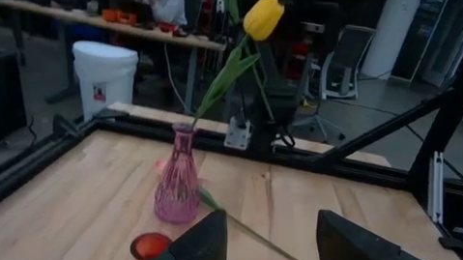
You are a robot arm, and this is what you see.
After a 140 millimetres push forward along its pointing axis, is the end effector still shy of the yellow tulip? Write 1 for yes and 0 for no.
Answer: 1
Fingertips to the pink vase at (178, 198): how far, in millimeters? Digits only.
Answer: 370
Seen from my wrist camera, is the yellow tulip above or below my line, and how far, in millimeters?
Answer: up by 93
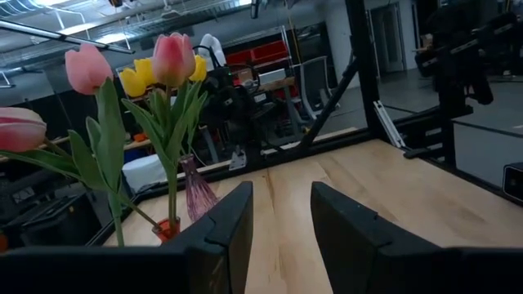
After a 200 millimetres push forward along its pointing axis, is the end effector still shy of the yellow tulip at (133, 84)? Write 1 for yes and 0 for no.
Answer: 1
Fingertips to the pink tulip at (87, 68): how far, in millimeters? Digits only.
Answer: 208
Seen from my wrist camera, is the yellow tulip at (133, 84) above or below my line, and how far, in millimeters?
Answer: up by 8
